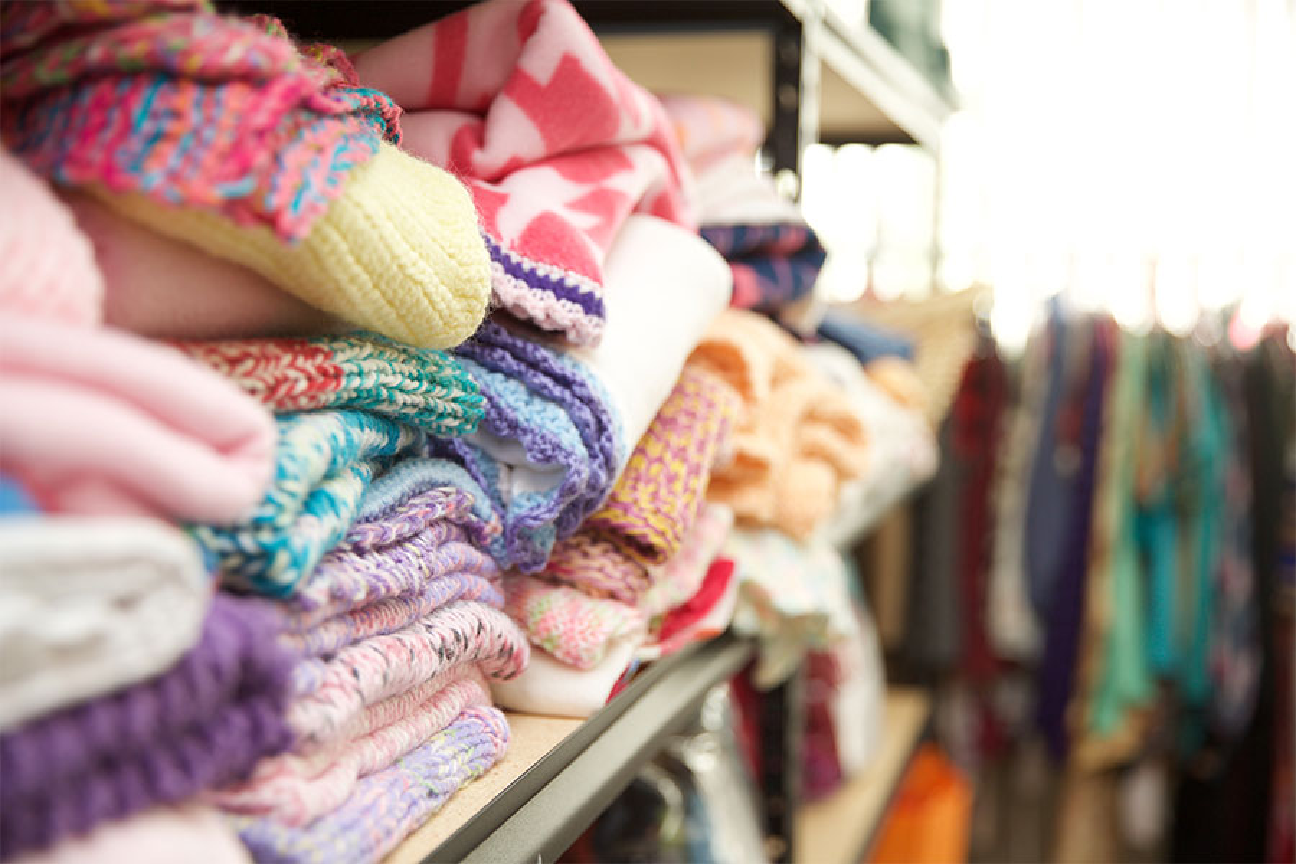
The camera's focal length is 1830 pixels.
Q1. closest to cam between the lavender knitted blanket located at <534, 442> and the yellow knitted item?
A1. the yellow knitted item

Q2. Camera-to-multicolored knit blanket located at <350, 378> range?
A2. It's roughly 40.7 inches from the lens.

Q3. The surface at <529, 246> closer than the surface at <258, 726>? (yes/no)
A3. no

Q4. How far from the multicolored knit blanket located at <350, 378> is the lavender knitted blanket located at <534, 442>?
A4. I get 7.5 inches.

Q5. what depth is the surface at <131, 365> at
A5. Close to 33.0 inches.

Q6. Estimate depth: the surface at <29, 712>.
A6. I'd estimate 30.5 inches.

